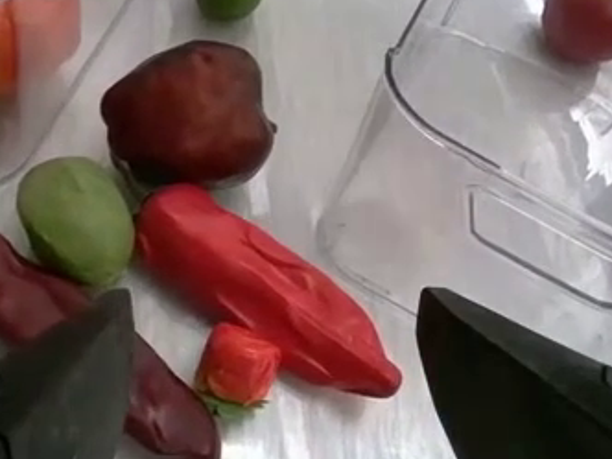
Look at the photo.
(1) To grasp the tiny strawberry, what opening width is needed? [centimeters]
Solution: About 2.8 centimetres
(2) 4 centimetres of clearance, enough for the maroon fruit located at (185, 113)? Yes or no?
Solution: No
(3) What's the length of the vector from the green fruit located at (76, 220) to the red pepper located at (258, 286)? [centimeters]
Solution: About 7.6 centimetres
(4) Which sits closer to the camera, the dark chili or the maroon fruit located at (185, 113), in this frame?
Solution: The dark chili
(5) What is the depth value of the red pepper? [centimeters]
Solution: About 24.0 centimetres
